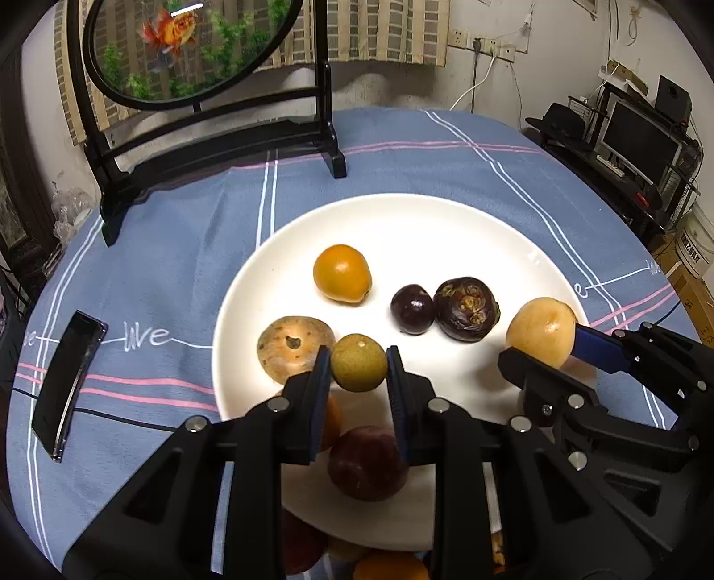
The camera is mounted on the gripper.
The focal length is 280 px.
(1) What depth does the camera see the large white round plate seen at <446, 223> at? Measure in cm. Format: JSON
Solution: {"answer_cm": 22.7}
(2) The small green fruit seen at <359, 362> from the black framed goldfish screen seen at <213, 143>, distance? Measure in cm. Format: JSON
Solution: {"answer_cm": 35.3}
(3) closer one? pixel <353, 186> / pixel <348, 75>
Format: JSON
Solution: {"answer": "pixel <353, 186>"}
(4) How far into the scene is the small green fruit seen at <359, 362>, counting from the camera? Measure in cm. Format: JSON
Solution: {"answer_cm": 10.6}
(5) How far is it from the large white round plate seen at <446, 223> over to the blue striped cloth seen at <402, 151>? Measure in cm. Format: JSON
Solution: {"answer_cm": 18.2}
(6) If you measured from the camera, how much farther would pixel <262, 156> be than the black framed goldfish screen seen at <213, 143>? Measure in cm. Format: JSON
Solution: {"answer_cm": 6.7}
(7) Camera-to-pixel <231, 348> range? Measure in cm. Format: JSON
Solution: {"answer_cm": 14.7}
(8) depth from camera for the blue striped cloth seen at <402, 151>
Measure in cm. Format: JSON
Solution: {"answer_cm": 35.1}
